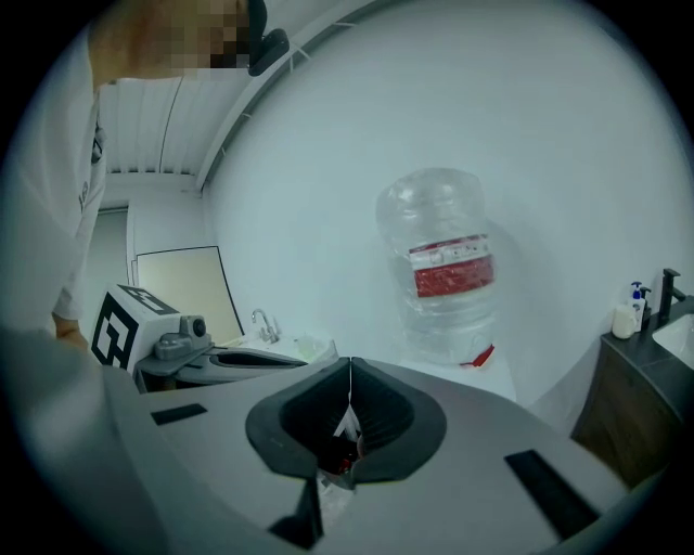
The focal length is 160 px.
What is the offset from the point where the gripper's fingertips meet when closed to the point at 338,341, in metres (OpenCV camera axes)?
(-0.042, 0.276, 0.687)

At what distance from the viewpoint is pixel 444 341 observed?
29.5 centimetres

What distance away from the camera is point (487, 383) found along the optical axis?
0.252 meters

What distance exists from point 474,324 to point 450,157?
508 millimetres

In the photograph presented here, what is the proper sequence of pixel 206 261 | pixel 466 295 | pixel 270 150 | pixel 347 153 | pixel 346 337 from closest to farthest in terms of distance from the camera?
pixel 466 295 → pixel 347 153 → pixel 346 337 → pixel 270 150 → pixel 206 261

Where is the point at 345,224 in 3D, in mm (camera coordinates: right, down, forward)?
(-13, -218, 668)

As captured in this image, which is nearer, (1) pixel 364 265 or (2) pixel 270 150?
(1) pixel 364 265

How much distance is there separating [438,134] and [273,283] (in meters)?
1.134

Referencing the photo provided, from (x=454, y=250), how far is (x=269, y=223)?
1029 mm

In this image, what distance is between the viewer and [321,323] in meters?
0.836

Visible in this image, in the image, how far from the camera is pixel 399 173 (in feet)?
1.680

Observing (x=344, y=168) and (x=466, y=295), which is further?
(x=344, y=168)

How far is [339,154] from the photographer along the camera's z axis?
623 mm

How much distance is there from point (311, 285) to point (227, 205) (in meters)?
1.364

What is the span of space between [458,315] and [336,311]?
1.866ft

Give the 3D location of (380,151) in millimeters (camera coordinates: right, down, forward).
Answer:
(120, -481, 531)

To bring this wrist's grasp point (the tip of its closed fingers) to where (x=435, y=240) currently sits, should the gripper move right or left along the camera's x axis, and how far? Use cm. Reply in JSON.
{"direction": "right", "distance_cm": 16.5}

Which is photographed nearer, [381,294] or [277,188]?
[381,294]

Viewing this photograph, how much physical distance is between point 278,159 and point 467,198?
3.480 ft

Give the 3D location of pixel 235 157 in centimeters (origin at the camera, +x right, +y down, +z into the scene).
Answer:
(-106.7, -113.2, 116.7)

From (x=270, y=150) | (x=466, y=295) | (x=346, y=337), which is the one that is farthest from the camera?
(x=270, y=150)

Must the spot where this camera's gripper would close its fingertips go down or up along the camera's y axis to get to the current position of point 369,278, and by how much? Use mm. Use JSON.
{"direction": "up", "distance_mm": 49}

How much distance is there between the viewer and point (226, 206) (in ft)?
4.437

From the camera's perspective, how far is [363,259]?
646 mm

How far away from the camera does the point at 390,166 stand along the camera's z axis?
0.523 meters

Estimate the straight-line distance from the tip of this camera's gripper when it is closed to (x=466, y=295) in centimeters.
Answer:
27.1

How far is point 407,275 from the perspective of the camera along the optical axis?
1.071 ft
